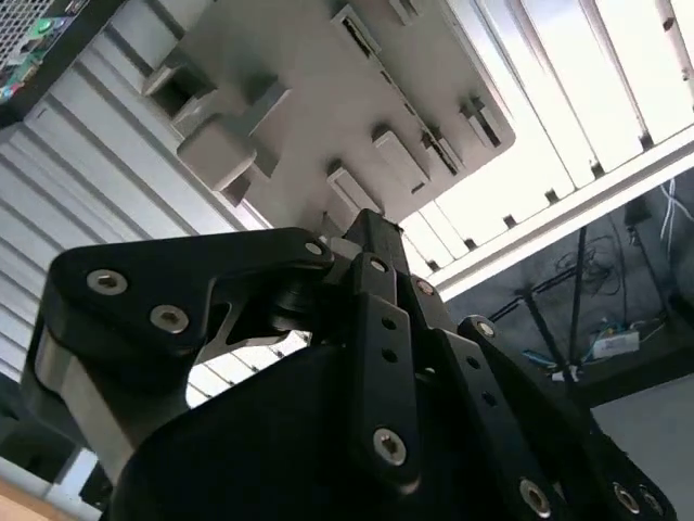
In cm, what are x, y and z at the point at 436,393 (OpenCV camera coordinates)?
(1.9, 2.9, 9.0)

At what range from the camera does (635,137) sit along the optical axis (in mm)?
340

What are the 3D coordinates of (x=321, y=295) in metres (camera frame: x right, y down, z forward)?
(-0.006, 0.010, 0.112)

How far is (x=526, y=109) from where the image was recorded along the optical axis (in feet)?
1.086

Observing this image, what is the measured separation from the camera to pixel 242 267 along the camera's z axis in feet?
0.313

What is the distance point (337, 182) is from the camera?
0.350 m

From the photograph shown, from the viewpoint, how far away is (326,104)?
1.072ft

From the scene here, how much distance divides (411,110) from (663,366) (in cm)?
178.3

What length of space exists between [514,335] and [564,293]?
0.743ft

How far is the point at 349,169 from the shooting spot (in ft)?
1.157

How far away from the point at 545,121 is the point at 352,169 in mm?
157

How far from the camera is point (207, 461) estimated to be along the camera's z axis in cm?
5.8

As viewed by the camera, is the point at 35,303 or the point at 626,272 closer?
the point at 35,303

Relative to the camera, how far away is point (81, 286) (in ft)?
0.232

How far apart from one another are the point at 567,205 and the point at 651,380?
5.525 ft

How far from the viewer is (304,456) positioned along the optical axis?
65mm

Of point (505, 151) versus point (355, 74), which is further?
point (505, 151)

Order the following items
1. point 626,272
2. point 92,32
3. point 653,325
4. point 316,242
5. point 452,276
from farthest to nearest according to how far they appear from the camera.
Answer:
point 653,325 > point 626,272 > point 452,276 > point 92,32 > point 316,242

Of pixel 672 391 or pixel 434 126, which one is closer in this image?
pixel 434 126

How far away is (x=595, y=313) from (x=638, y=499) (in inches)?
63.36

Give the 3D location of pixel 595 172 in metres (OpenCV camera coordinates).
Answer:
(0.211, -0.072, 0.359)

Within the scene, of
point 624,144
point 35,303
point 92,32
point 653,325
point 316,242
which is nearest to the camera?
point 316,242

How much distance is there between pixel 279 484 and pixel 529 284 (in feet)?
4.898
